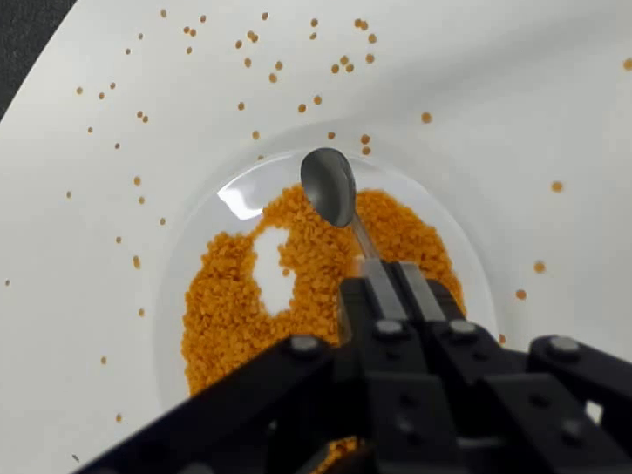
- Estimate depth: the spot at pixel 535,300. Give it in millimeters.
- 263 millimeters
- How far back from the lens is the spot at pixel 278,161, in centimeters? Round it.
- 31 centimeters
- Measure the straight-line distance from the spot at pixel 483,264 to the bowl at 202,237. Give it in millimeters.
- 151 millimeters
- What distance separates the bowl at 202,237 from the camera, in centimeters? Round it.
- 33 centimeters
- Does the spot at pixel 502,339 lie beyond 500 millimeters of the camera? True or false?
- false
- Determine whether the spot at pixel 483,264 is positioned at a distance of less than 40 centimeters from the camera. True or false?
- true
